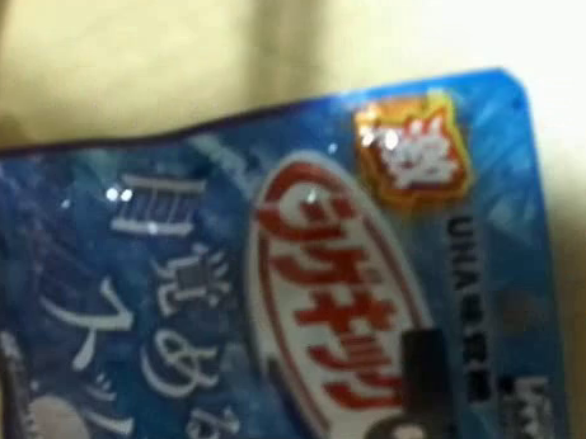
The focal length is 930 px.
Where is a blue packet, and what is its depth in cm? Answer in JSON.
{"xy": [198, 314], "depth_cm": 18.5}
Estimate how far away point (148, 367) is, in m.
0.188
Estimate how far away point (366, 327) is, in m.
0.179
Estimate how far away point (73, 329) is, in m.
0.189
